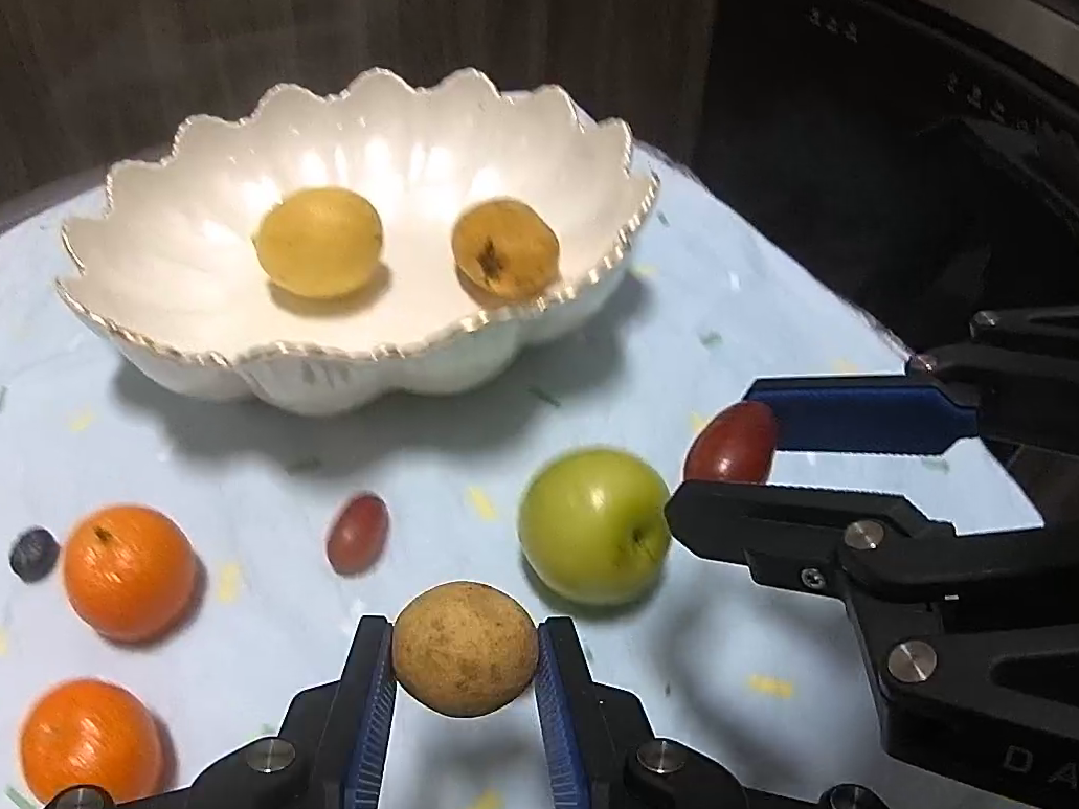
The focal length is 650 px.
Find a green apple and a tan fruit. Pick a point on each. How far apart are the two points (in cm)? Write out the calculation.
Green apple: pixel (590, 514), depth ≈ 17.6 cm
Tan fruit: pixel (463, 647), depth ≈ 10.5 cm
Gap across the image ≈ 3.9 cm
Depth gap = 17.6 - 10.5 = 7.1 cm
Total distance = √(gap across the image² + depth gap²) = √(3.9² + 7.1²) = 8.1 cm
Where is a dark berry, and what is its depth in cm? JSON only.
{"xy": [32, 557], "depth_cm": 20.4}
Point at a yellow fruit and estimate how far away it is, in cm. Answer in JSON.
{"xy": [317, 245], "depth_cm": 26.4}
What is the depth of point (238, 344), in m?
0.278
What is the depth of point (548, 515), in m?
0.181
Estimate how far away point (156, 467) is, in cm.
24.3
